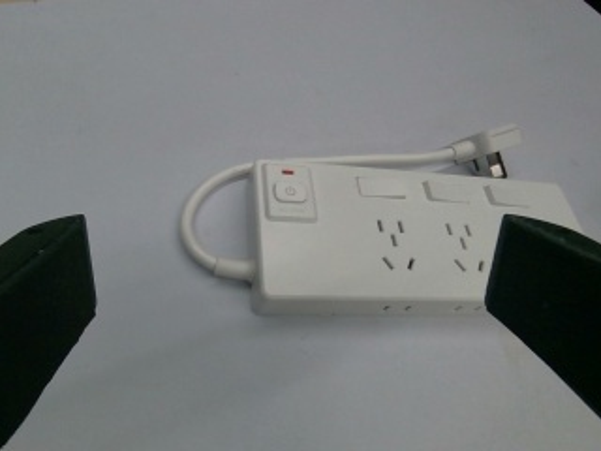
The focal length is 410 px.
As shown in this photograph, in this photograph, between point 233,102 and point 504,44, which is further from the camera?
point 504,44

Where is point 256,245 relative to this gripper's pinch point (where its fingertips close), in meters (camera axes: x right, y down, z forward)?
(-0.023, 0.008, 0.100)

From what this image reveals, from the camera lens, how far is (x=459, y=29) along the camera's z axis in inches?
16.49

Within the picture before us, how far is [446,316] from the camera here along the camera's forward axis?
24.4cm

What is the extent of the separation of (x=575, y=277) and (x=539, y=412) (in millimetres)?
196

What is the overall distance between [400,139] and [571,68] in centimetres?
25.2

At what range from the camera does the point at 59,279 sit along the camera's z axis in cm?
7.5

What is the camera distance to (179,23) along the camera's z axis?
31.8 centimetres

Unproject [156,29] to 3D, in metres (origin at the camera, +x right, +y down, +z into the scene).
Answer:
(-0.112, -0.153, 0.308)

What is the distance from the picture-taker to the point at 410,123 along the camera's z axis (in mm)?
327

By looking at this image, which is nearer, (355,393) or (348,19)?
(355,393)

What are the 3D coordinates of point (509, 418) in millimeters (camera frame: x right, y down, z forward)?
(110, 102, 226)

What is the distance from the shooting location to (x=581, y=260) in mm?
77

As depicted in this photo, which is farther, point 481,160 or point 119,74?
point 481,160

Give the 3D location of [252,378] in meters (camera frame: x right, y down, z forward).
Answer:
(-0.024, 0.075, 0.198)

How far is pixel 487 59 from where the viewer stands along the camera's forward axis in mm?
404

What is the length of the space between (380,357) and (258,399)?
70 mm

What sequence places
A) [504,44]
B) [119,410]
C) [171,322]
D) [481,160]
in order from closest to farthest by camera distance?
1. [119,410]
2. [171,322]
3. [481,160]
4. [504,44]

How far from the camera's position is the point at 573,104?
1.318 feet

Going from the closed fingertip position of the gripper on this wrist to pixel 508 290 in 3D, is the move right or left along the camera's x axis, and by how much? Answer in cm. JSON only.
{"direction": "right", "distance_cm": 4.6}

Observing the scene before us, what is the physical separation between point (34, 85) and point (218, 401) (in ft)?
0.75

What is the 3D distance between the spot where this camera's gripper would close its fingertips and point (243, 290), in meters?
0.12

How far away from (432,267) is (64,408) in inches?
7.65

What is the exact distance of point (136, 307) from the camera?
0.20 meters

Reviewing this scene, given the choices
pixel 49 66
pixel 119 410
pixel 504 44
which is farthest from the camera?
pixel 504 44

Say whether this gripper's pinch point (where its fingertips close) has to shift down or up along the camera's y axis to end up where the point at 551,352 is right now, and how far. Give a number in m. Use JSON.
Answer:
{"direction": "down", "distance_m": 0.023}

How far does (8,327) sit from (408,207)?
8.57 inches
